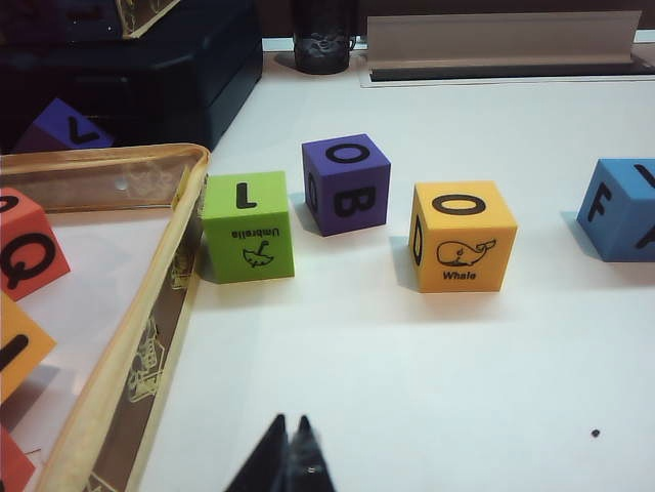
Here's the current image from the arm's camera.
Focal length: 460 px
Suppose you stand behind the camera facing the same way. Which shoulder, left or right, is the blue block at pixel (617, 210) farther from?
left
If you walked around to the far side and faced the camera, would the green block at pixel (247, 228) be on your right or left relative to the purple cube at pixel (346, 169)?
right
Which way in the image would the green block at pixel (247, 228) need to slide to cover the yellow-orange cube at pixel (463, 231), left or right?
right
